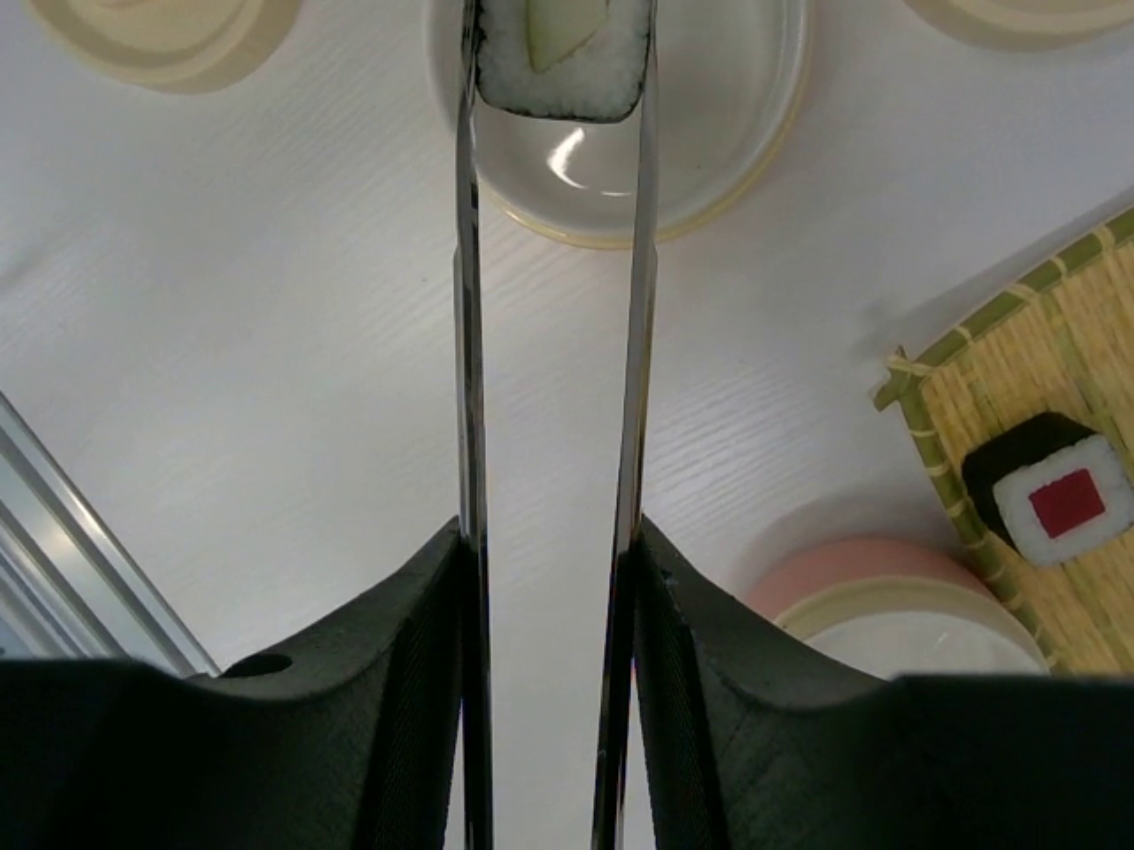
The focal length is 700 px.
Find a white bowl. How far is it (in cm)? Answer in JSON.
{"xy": [734, 57], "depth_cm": 23.8}
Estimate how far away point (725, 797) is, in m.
0.062
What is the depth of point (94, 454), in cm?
32.9
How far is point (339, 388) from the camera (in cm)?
29.9
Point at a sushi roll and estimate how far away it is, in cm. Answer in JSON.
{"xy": [1049, 482], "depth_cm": 23.5}
